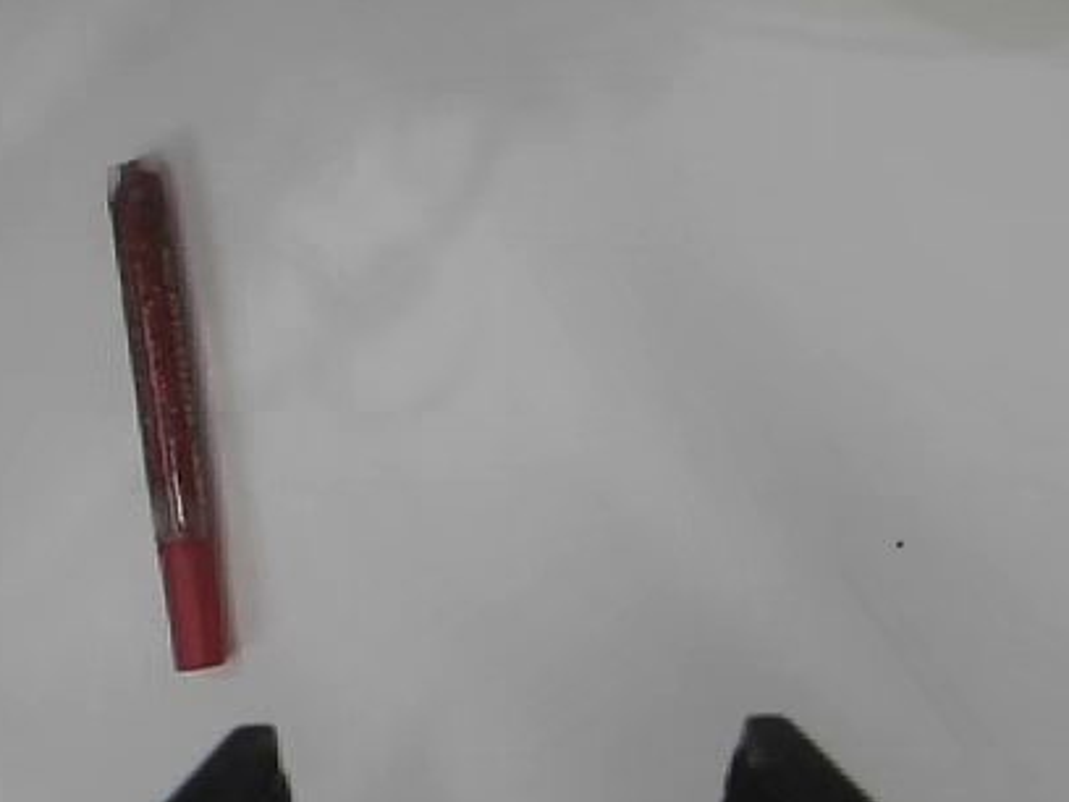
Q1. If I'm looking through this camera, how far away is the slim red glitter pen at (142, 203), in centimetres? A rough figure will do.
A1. From the viewpoint of this photo, the slim red glitter pen at (142, 203) is 32 cm away.

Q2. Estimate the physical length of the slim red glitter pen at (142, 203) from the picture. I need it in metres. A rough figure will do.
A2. The physical length of the slim red glitter pen at (142, 203) comes to roughly 0.13 m.

